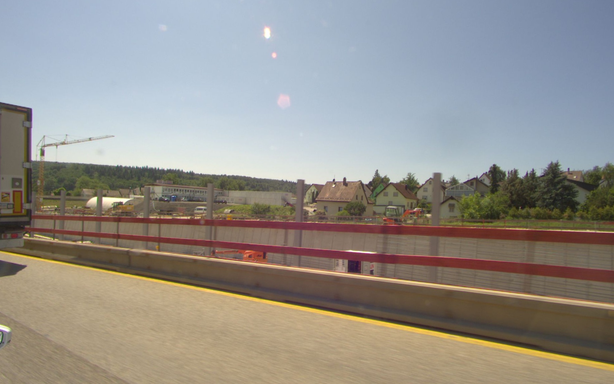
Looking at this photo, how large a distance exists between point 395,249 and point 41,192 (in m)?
28.6

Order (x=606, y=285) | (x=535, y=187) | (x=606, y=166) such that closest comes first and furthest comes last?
1. (x=606, y=285)
2. (x=606, y=166)
3. (x=535, y=187)

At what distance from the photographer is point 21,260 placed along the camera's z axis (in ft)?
29.0

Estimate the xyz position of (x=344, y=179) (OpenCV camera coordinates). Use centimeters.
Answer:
(850, -266, 7563)

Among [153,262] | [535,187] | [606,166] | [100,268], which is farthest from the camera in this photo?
[535,187]

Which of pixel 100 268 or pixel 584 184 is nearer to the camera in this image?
pixel 100 268

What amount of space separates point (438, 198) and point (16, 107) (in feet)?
38.0

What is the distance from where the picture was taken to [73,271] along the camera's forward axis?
7.49 m

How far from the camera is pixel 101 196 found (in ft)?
67.9

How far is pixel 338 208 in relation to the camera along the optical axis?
72501 millimetres

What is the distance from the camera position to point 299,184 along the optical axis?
12754 millimetres

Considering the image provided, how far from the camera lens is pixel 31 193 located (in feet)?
27.5

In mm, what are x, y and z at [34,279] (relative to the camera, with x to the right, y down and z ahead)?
(-5522, 1696, 6604)

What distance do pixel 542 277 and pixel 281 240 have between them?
25.3m

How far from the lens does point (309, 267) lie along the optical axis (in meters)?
36.3

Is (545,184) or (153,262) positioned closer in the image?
(153,262)

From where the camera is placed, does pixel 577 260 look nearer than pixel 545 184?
Yes

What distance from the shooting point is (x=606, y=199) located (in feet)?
167

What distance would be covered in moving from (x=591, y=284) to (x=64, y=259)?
3161cm

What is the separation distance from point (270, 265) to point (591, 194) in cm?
5965

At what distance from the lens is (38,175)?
8508 millimetres

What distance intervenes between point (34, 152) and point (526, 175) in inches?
3094

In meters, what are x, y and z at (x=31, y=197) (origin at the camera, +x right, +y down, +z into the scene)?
(-7.05, 0.14, 8.39)
